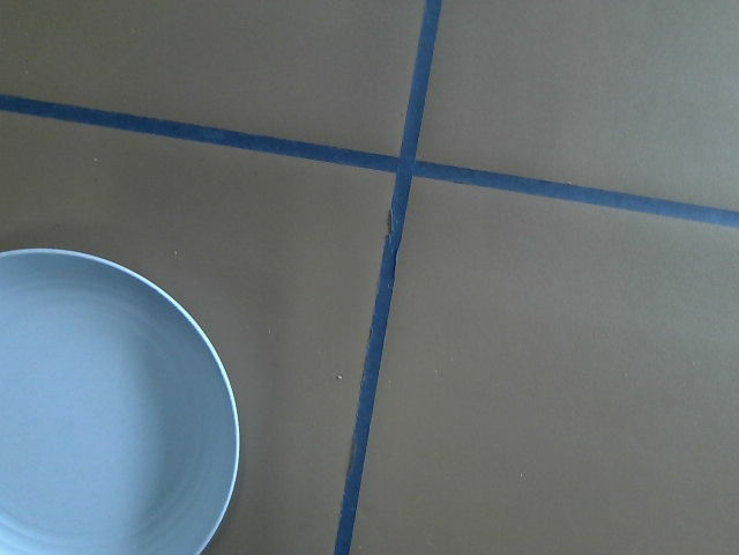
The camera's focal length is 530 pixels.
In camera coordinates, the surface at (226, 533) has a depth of 35.4 cm.
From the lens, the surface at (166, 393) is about 33.9 cm away.
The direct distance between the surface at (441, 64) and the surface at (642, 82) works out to 12.8 cm.
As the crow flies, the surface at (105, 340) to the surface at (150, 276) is 4.8 cm.
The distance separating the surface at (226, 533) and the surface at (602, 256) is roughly 30.6 cm.
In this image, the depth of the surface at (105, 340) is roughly 33.6 cm.
